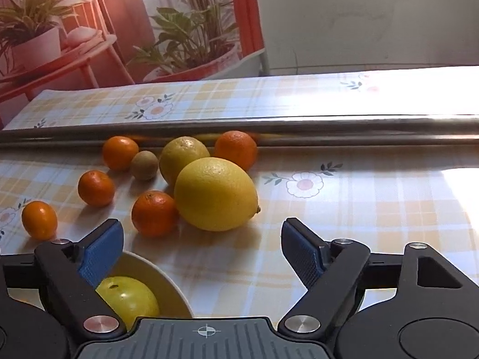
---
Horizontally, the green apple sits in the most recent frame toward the left.
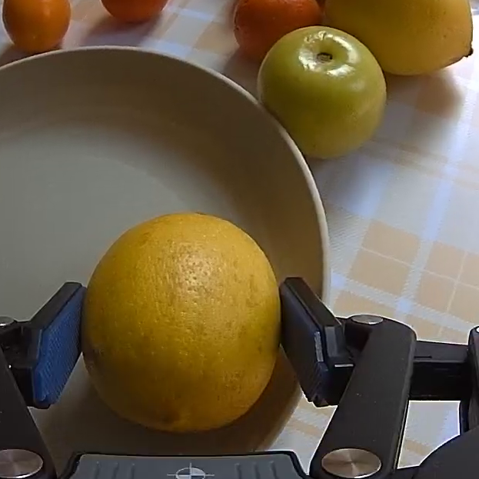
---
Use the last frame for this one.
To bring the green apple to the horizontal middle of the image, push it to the left.
